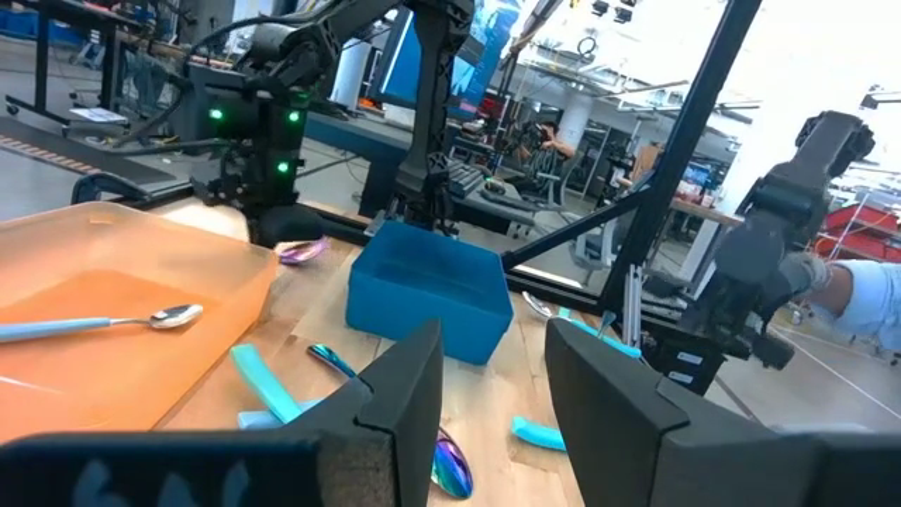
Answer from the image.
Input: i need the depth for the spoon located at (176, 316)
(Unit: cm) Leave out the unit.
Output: 40.7
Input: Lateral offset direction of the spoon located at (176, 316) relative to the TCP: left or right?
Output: left
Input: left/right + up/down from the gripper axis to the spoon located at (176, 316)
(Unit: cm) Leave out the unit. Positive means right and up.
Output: (-26.1, -13.3)
